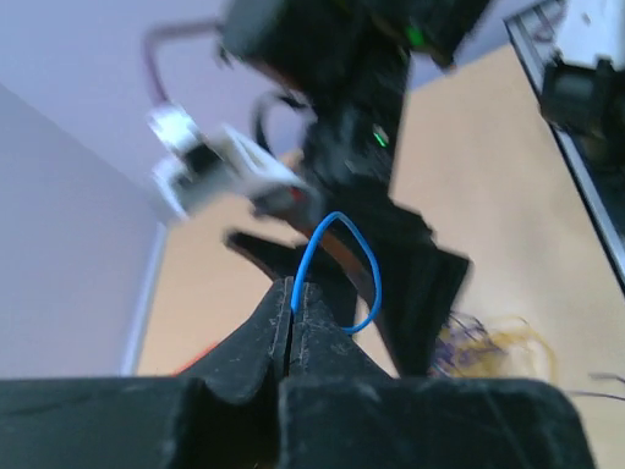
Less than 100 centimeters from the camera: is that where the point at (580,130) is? Yes
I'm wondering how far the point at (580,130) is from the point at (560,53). 7.4 centimeters
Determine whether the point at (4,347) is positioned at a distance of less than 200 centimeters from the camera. Yes
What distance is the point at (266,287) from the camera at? 72.9 centimeters
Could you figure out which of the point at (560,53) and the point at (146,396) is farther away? The point at (560,53)
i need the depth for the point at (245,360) 8.5 centimeters
